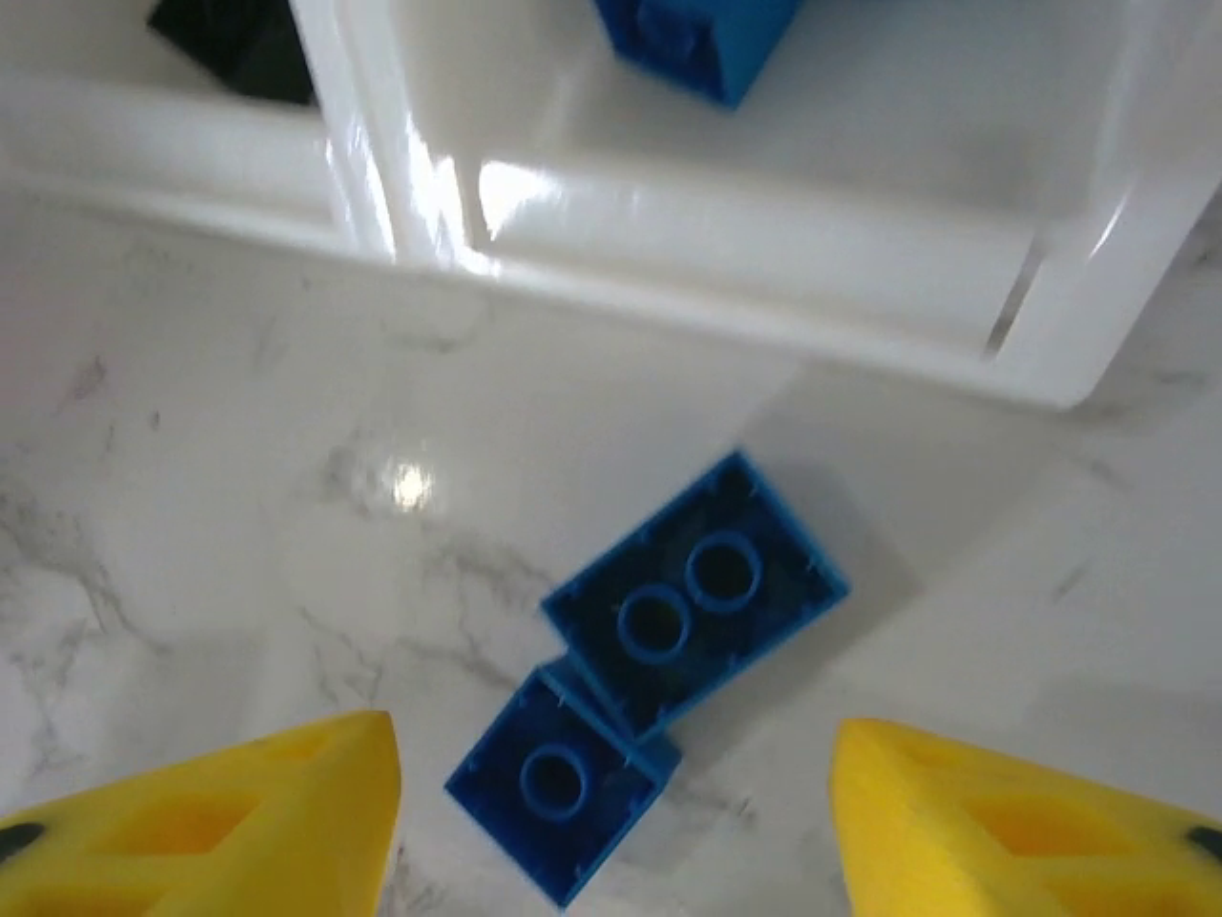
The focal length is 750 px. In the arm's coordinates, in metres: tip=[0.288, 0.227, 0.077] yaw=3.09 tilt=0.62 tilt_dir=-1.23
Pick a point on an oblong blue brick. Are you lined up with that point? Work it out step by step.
Oblong blue brick: at (695, 589)
Where the gripper would land if lowered vertically: (682, 697)
Gap right in the picture ~ 0.003 m
Gap up in the picture ~ 0.019 m
Picture right, in the arm's axes = (cos(yaw), sin(yaw)) = (cos(3.09), sin(3.09)) = (-0.999, 0.052)
Picture up, in the arm's axes = (-sin(yaw), cos(yaw)) = (-0.052, -0.999)
Move = gap right * picture right + gap up * picture up = 0.003 * (-0.999, 0.052) + 0.019 * (-0.052, -0.999) = (-0.004, -0.019) m
Target = tip + move = (0.288, 0.227) + (-0.004, -0.019) = (0.284, 0.208) m
Length of the move = sqrt((-0.004)**2 + (-0.019)**2) = 0.019 m
Lined up (within 0.02 m)? 0.019 < 0.02, so yes
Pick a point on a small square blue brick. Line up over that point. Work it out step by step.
Small square blue brick: at (560, 780)
Where the gripper would land if lowered vertically: (682, 697)
Gap right in the picture ~ -0.025 m
Gap up in the picture ~ -0.017 m
Picture right, in the arm's axes = (cos(yaw), sin(yaw)) = (cos(3.09), sin(3.09)) = (-0.999, 0.052)
Picture up, in the arm's axes = (-sin(yaw), cos(yaw)) = (-0.052, -0.999)
Move = gap right * picture right + gap up * picture up = -0.025 * (-0.999, 0.052) + (-0.017) * (-0.052, -0.999) = (0.026, 0.016) m
Target = tip + move = (0.288, 0.227) + (0.026, 0.016) = (0.314, 0.243) m
Length of the move = sqrt(0.026**2 + 0.016**2) = 0.031 m
Lined up to begin with (within 0.02 m)? 0.031 >= 0.02, so no
